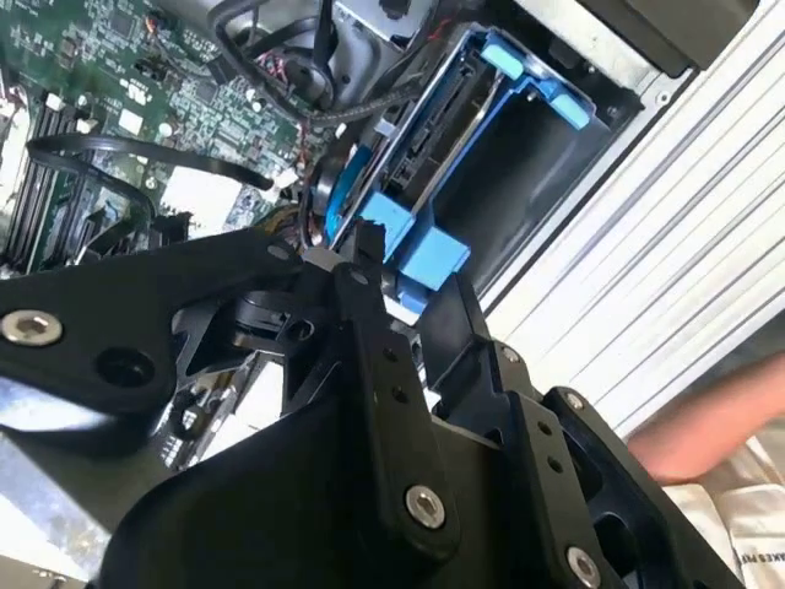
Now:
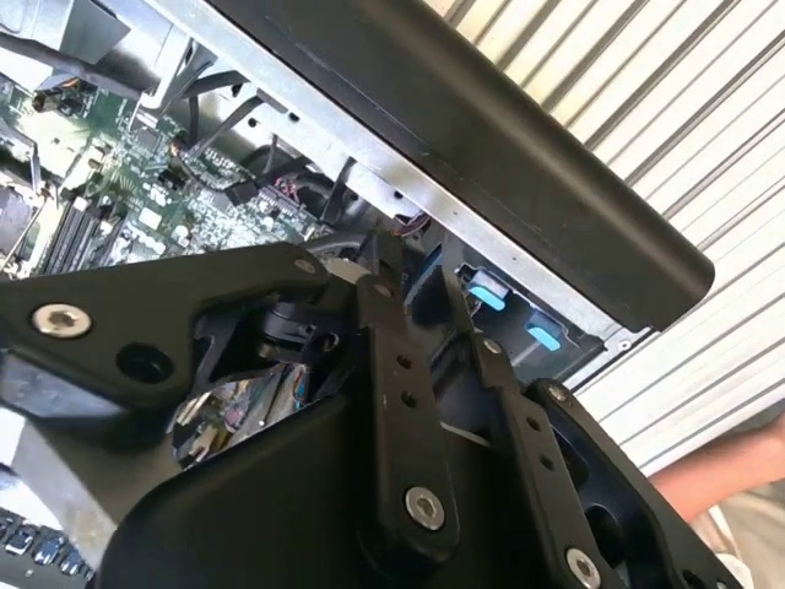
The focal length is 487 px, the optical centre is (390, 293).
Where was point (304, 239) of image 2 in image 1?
[297, 128]
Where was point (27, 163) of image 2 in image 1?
out of view
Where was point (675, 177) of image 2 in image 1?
hidden
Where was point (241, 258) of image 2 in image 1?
on the gripper
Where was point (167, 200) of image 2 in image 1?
[147, 97]
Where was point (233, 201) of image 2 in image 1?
[218, 81]
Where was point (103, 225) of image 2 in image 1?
[81, 125]
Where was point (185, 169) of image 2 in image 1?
[164, 58]
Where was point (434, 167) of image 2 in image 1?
out of view
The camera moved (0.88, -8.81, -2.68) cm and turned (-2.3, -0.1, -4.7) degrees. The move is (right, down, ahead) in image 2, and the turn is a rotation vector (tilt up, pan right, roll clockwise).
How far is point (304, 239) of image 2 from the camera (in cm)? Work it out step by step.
Same point in image 1: (297, 128)
Lens distortion: small
With the camera's turn undone = (297, 128) rotated by (2.3, 0.1, 4.7) degrees = (311, 99)
Disparity in y = 99 - 239 = -140 px
Pixels from centre = 99 - 293 = -194 px
Depth = (focal length * move down - pixels from centre * move ahead) / disparity = (487 * (-8.81) - (-194) * (-2.68)) / (-140) = (-4290.47 - 519.92) / (-140) = -4810.39 / (-140) = 34.4 cm
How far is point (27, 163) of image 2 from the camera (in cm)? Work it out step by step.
Same point in image 1: out of view, so can't triangulate
Estimated depth: about 32.4 cm
